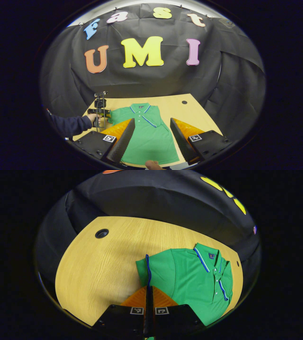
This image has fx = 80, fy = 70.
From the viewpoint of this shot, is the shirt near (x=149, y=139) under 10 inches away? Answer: No.
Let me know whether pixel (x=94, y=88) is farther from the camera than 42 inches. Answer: No.
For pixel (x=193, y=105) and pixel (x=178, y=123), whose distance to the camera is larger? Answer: Pixel (x=193, y=105).
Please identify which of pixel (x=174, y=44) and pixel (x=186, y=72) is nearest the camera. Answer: Pixel (x=174, y=44).
